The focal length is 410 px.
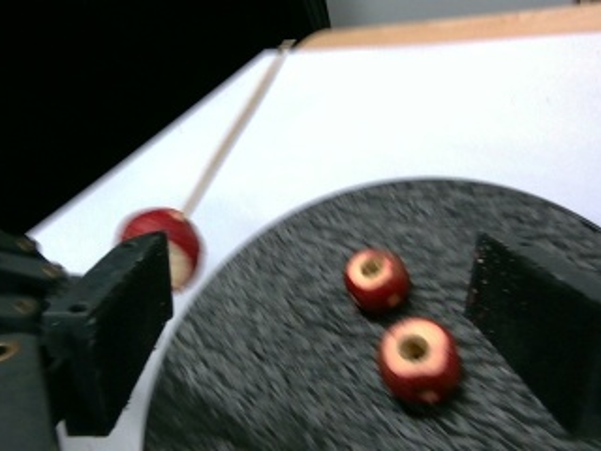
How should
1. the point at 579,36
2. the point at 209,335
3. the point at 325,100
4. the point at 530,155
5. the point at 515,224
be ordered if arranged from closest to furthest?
the point at 515,224, the point at 209,335, the point at 530,155, the point at 579,36, the point at 325,100

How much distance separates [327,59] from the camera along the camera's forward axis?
1.561 ft

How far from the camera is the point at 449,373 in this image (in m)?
0.14

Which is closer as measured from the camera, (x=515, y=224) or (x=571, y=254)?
(x=571, y=254)

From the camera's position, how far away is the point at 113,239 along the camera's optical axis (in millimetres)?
365

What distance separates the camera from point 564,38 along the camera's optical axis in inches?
12.29

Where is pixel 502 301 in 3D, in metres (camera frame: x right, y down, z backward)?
(0.043, 0.016, -0.090)

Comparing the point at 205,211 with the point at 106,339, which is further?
the point at 205,211

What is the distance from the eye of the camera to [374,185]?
0.777 ft

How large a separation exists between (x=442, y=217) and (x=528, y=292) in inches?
5.21

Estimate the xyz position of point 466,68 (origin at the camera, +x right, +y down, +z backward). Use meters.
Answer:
(0.135, -0.128, -0.337)

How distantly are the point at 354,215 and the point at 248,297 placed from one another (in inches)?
2.93

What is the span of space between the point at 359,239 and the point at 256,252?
60mm

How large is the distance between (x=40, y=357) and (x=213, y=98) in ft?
1.73

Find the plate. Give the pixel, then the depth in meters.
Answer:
(280, 374), 0.186 meters

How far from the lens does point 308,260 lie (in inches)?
8.91

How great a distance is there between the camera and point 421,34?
1.504 feet

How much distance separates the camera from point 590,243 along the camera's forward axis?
0.16 m
